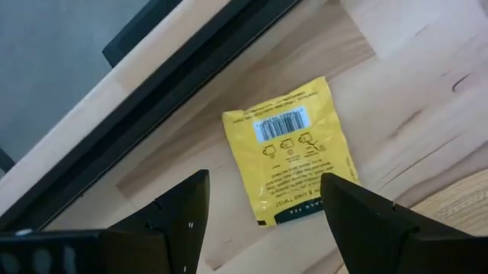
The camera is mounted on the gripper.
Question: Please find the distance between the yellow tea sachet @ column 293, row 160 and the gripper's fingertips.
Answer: approx 3.8 cm

